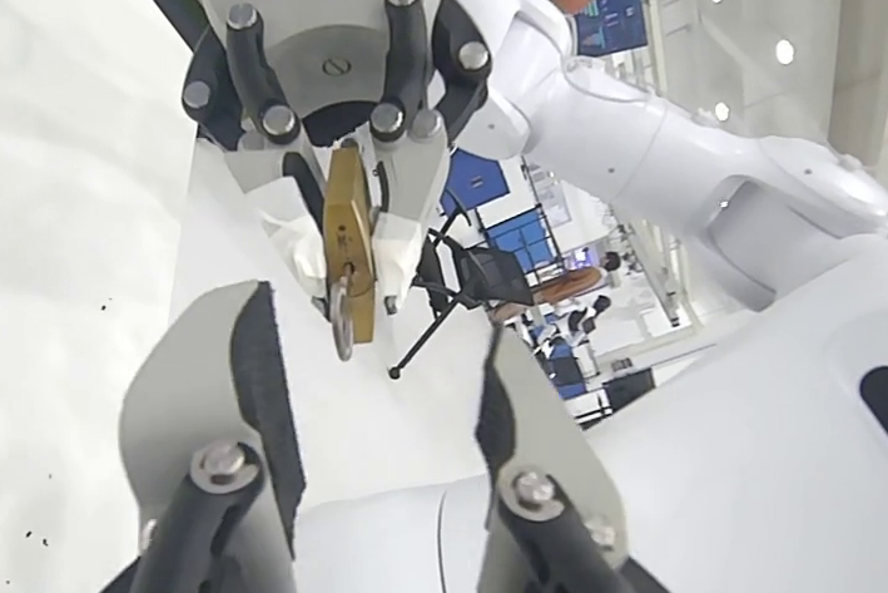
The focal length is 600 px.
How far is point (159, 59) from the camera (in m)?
0.55
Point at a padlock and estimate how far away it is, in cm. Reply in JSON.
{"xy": [352, 242], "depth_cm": 14.9}
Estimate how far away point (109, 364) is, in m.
0.37
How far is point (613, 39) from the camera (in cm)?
534.0
